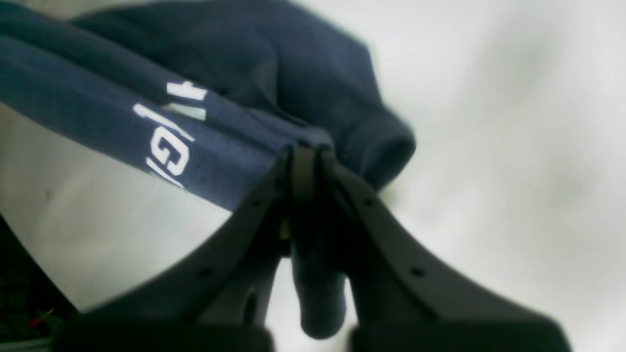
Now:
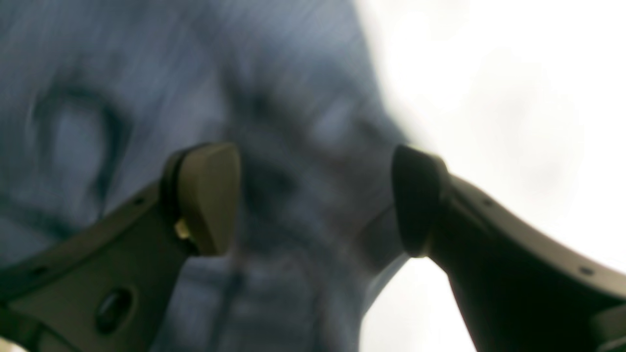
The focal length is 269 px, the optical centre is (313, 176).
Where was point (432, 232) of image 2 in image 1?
on the gripper
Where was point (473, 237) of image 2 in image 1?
on the gripper
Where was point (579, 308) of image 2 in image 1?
on the gripper
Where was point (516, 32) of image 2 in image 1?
[464, 112]
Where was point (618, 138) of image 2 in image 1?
[545, 190]
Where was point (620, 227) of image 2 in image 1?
[551, 259]
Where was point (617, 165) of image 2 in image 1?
[545, 210]
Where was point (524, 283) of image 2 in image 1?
on the gripper
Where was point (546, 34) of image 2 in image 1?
[486, 115]
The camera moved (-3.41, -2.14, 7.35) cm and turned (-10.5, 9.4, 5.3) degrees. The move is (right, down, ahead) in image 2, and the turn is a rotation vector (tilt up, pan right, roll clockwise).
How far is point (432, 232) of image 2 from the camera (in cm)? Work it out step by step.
In image 1: it moves with the camera, so can't triangulate
Depth by eye ≈ 7.9 cm
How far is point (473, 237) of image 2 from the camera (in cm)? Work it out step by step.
In image 1: it moves with the camera, so can't triangulate
Depth by eye ≈ 6.5 cm
